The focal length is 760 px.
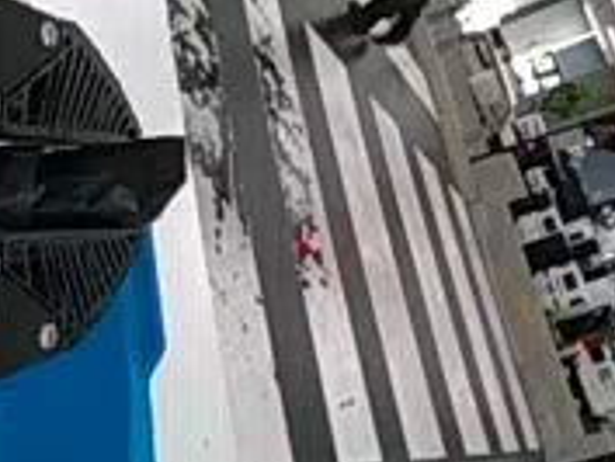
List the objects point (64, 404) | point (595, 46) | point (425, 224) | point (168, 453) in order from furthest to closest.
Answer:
point (595, 46) > point (425, 224) > point (168, 453) > point (64, 404)

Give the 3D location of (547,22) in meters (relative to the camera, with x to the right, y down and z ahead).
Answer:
(2.655, -2.308, 8.011)

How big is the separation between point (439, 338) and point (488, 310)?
1.84 meters

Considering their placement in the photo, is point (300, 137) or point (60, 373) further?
point (300, 137)

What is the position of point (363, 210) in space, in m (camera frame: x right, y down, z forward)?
(0.279, -0.105, 3.695)

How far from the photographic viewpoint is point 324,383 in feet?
8.50

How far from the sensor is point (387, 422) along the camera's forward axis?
3.00m

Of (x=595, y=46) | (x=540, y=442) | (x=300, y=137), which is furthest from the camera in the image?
(x=595, y=46)

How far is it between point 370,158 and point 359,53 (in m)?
1.03

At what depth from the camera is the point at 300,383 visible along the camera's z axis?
2423 millimetres

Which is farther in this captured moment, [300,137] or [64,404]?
[300,137]

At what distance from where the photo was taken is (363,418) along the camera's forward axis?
279.2 centimetres

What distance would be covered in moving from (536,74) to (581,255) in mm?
2491

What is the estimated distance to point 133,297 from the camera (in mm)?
326

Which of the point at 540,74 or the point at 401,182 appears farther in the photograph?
the point at 540,74

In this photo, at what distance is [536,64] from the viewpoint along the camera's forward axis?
803.4cm

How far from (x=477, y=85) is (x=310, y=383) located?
19.967ft

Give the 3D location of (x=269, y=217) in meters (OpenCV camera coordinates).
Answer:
(-0.126, -0.052, 2.646)

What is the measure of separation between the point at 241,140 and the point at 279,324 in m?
0.66

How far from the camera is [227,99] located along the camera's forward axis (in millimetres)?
2648

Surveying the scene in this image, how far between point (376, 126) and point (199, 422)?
4252mm

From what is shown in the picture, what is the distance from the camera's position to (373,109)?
4633mm

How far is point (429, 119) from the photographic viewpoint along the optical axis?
21.344 feet
